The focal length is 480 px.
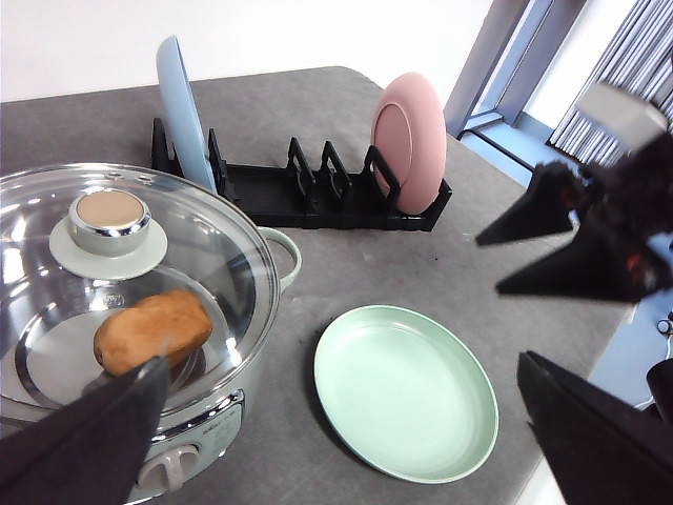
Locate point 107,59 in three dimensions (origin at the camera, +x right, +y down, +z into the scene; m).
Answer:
(-0.373, -0.296, 0.740)

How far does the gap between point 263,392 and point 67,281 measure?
0.666ft

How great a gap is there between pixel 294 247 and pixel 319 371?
0.132 metres

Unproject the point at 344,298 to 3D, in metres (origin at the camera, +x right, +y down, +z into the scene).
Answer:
(-0.007, 0.058, 0.596)

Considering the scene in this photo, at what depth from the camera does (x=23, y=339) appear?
0.391 meters

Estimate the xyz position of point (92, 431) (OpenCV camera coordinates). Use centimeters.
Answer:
(-4.3, 3.0, 7.9)

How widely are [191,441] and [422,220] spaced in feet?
1.665

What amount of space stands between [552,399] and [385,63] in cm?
135.0

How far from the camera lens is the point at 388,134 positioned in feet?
2.294

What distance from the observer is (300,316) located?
1.816 ft

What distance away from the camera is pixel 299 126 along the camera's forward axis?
0.882 metres

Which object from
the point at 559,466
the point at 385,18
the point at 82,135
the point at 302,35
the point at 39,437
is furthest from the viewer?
the point at 385,18

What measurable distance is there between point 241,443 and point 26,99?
59.5 centimetres

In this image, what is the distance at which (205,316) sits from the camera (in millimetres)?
405

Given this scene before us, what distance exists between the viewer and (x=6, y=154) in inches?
23.42

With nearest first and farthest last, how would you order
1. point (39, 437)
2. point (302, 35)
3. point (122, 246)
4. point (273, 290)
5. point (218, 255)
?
point (39, 437) → point (122, 246) → point (273, 290) → point (218, 255) → point (302, 35)

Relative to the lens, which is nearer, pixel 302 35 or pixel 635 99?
pixel 635 99

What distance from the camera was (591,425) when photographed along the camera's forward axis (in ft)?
0.280

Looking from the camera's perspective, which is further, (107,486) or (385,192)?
(385,192)

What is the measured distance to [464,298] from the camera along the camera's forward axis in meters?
0.666

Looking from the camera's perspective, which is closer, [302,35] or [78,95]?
[78,95]

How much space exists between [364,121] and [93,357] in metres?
0.720

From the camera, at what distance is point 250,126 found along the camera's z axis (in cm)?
82.8
